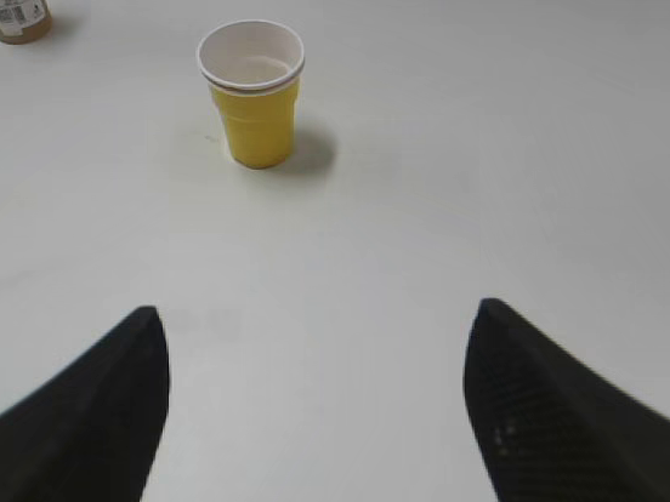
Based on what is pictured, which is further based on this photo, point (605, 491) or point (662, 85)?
point (662, 85)

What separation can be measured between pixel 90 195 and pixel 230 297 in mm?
132

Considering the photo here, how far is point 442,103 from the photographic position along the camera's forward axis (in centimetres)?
47.5

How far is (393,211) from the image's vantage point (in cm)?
41.2

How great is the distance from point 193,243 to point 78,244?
7.5 centimetres

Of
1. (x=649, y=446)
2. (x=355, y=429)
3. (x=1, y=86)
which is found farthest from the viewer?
(x=1, y=86)

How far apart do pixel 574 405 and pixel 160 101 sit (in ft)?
1.458

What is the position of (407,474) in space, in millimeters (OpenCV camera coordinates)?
(37, 115, 314)

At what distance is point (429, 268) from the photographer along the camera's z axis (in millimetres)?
386

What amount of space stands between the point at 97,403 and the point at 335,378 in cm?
26.5

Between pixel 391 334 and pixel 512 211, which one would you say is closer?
pixel 391 334

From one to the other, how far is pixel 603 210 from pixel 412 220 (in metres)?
0.133

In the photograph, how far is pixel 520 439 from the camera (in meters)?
0.100

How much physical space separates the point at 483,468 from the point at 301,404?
10.1cm

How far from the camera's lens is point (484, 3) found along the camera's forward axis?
555mm

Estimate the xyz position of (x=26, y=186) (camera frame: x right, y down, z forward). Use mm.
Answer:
(-217, -46, 417)

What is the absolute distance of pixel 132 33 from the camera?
1.699 ft

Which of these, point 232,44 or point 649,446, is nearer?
point 649,446

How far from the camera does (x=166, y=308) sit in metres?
0.365

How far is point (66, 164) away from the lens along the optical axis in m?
0.429

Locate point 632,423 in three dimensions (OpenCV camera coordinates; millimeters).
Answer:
(39, 22, 80)

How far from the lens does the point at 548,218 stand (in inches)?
16.19

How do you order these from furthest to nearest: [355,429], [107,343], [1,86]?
[1,86]
[355,429]
[107,343]
